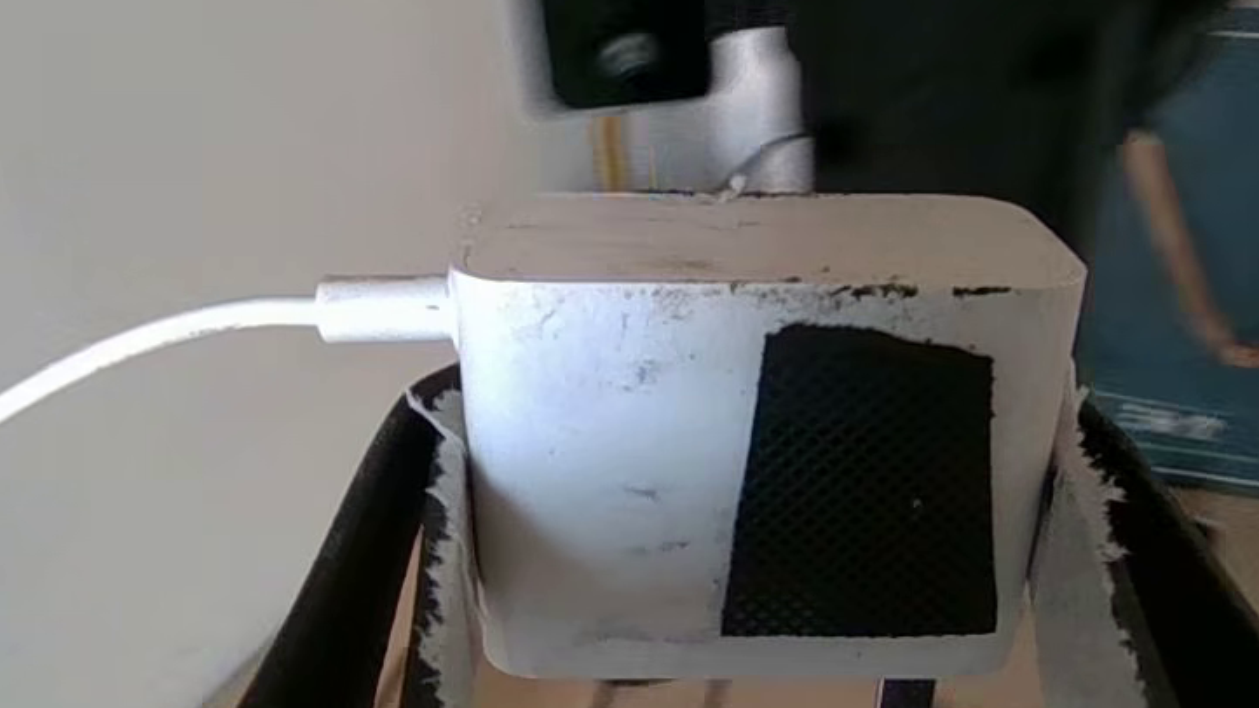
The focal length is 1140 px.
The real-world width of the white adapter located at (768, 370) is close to 2.3 inches.
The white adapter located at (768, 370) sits 4.3 inches from the camera.
